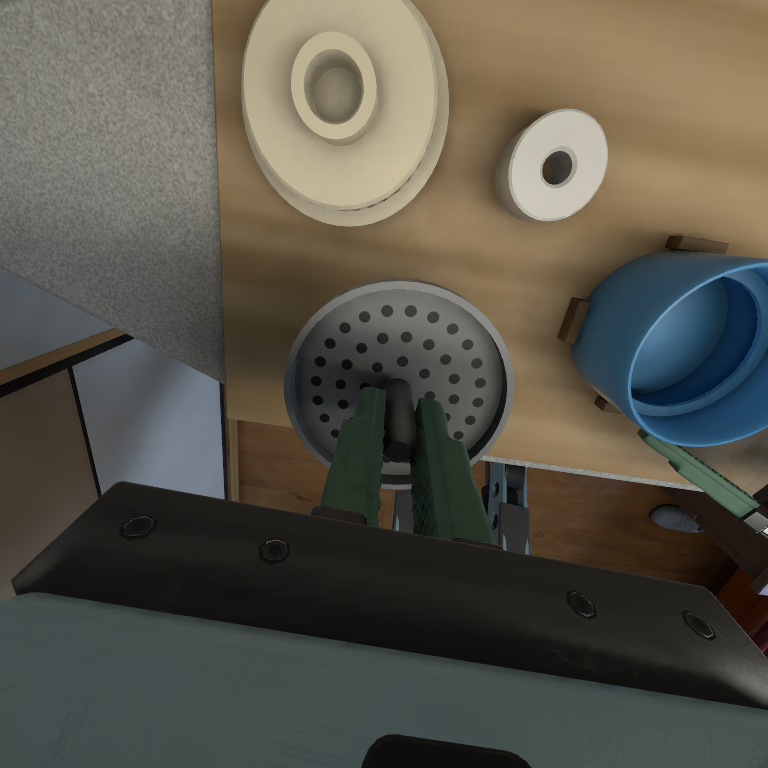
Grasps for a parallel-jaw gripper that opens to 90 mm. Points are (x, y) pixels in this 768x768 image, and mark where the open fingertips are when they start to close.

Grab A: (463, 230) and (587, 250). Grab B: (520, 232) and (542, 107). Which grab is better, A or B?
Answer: B

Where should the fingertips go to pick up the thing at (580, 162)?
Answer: [[533, 100], [548, 236]]

